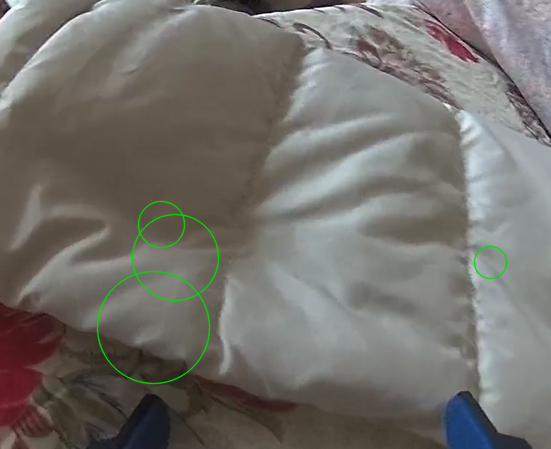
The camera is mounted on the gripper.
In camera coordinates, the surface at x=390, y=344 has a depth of 11.8 centimeters.
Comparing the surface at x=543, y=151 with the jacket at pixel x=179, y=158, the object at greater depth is the surface at x=543, y=151.
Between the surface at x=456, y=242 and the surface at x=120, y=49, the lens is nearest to the surface at x=120, y=49.
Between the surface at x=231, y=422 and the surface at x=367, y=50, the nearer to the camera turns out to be the surface at x=231, y=422.
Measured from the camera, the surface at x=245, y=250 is 13.0 centimeters away.
